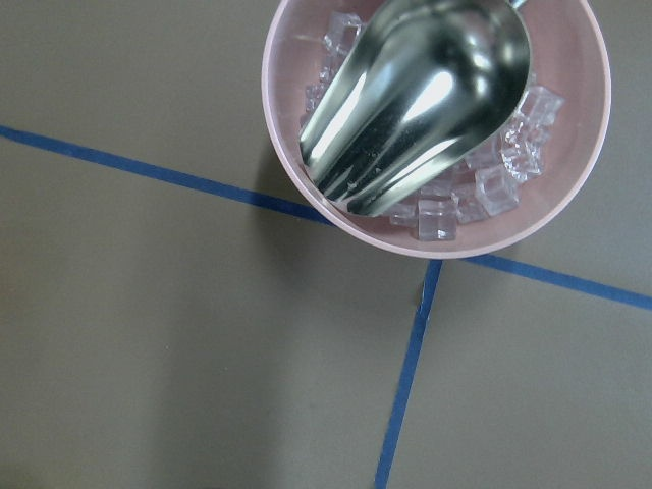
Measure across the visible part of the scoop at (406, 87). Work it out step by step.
Physical size ≈ 9.6 cm
Opposite edges: (350, 51), (486, 138)
Size in the image = √((486 − 350)² + (138 − 51)²) = 161 px
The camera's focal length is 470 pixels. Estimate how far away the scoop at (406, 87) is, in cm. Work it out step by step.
Depth = focal length × physical size / size in the image = 470 × 9.6 / 161 = 28.0 cm
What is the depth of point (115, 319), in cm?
35.3
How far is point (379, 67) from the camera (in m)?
0.284
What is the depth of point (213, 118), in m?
0.361
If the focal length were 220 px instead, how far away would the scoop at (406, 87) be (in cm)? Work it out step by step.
Depth = focal length × physical size / size in the image = 220 × 9.6 / 161 = 13.1 cm
